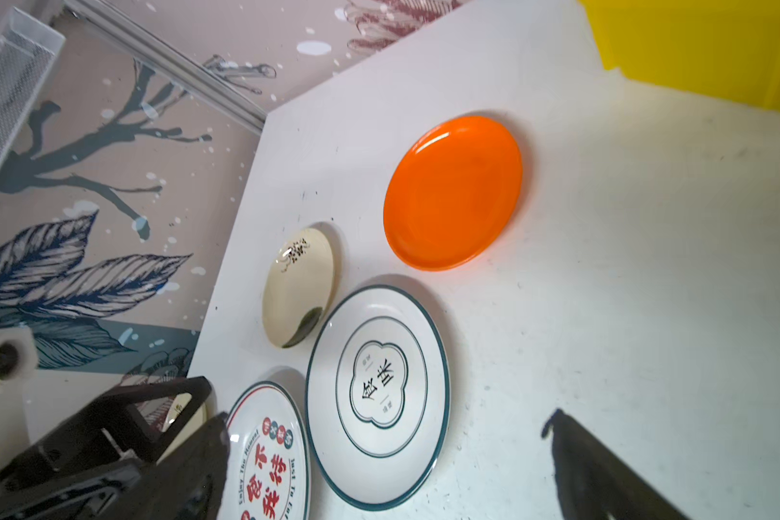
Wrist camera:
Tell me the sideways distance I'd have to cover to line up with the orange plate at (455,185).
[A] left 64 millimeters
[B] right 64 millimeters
B
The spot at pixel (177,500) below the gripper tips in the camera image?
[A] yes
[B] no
A
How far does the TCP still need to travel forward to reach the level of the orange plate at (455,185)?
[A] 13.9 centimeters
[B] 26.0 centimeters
B
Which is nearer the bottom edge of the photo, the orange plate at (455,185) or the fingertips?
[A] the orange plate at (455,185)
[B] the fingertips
B
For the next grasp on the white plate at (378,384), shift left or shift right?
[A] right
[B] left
B
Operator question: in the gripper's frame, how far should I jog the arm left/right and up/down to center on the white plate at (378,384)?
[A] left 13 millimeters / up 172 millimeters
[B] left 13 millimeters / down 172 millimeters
B
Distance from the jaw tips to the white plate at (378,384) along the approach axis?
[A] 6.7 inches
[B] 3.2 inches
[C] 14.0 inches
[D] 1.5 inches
A
